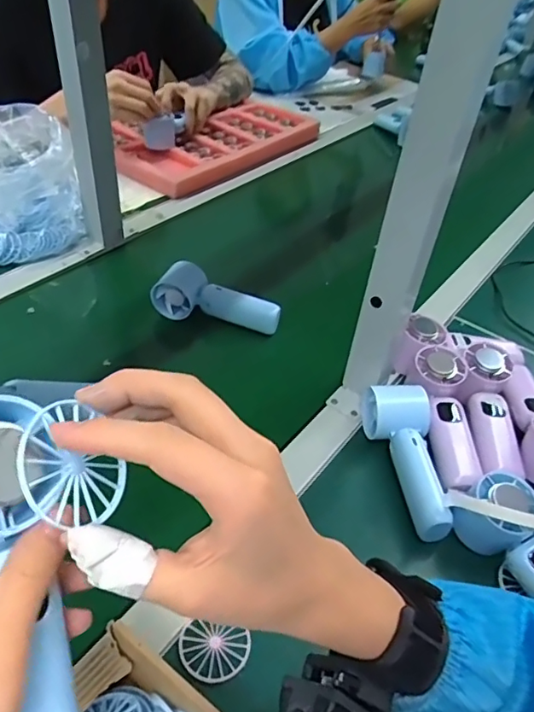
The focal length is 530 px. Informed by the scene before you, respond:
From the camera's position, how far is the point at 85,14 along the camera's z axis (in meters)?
0.559

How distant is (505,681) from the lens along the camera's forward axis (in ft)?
0.850

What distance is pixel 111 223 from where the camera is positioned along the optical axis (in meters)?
0.725

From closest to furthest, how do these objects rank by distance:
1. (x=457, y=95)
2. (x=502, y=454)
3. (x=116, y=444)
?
1. (x=116, y=444)
2. (x=457, y=95)
3. (x=502, y=454)

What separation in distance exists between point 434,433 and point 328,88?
1024 mm

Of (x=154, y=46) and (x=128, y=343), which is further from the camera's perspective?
(x=154, y=46)

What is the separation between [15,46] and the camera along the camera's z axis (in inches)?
35.94

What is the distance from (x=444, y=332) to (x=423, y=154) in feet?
0.783

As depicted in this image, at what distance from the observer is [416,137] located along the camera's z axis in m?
0.389

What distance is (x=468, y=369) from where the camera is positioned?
1.779 ft

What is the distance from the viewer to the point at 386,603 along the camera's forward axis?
0.256m

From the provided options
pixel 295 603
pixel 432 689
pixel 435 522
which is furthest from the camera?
pixel 435 522

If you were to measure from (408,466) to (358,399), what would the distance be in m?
0.100

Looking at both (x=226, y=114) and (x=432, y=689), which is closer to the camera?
(x=432, y=689)

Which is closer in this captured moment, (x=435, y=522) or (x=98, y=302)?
(x=435, y=522)

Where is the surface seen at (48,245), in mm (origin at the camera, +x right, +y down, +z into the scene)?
(-297, -150, 718)

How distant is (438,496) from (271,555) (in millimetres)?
274

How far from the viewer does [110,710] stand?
33.0cm

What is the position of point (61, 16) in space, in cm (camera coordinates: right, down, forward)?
(-21.7, -35.8, 55.9)

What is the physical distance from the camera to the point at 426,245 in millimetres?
433

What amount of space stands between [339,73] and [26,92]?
27.85 inches

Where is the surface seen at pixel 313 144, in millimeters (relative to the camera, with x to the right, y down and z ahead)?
(91, -415, 1041)

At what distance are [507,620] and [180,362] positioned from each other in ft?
1.636
